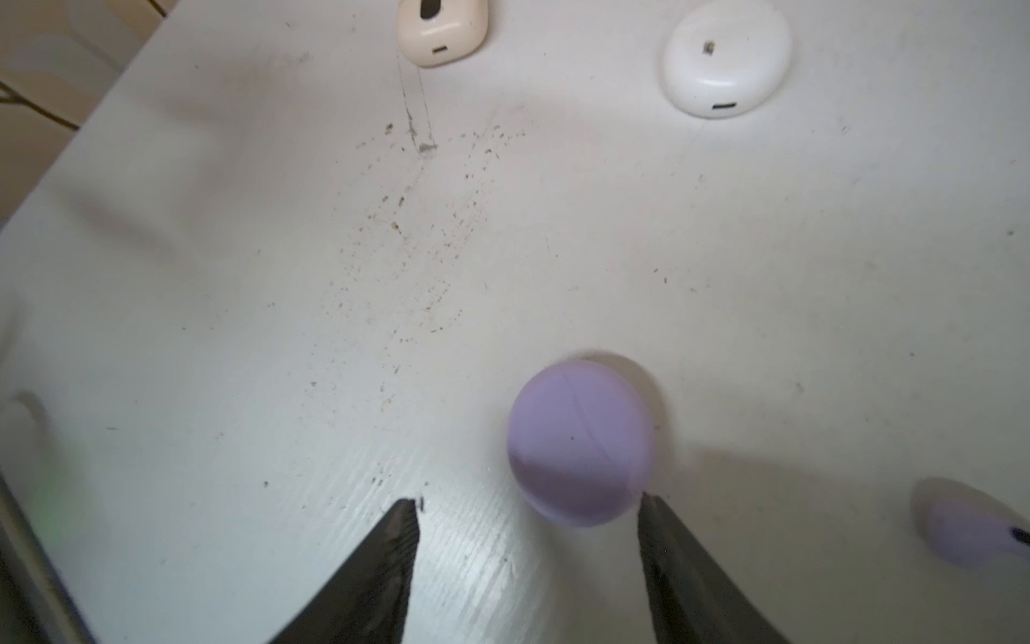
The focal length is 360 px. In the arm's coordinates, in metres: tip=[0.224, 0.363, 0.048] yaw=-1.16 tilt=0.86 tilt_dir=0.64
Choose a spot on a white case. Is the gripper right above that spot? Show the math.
White case: at (725, 55)
Where the gripper would land: (542, 511)
Error right in the picture: about 0.078 m
Error up in the picture: about 0.160 m
Picture right, in the arm's axes = (cos(yaw), sin(yaw)) = (cos(-1.16), sin(-1.16)) = (0.399, -0.917)
Picture up, in the arm's axes = (-sin(yaw), cos(yaw)) = (0.917, 0.399)
Move = error right * picture right + error up * picture up = 0.078 * (0.399, -0.917) + 0.160 * (0.917, 0.399) = (0.178, -0.008) m
Target = tip + move = (0.224, 0.363) + (0.178, -0.008) = (0.402, 0.355) m
Length of the move = sqrt(0.178^2 + (-0.008)^2) = 0.178 m
Lined up (within 0.02 m)? 0.178 >= 0.02, so no
